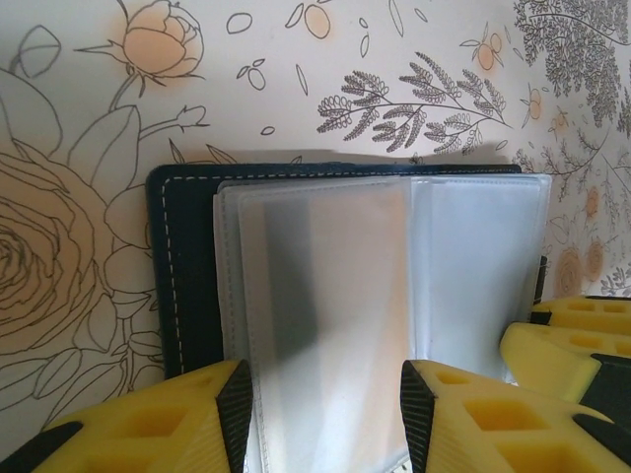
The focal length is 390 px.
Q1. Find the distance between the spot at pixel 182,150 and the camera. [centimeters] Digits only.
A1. 9.1

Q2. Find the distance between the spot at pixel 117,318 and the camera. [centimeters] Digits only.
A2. 8.4

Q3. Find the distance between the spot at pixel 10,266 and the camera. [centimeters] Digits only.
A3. 7.2

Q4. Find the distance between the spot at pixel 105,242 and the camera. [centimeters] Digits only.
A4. 8.2

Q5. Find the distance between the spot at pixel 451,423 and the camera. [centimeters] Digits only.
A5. 6.1

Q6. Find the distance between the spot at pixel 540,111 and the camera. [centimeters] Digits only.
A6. 19.4

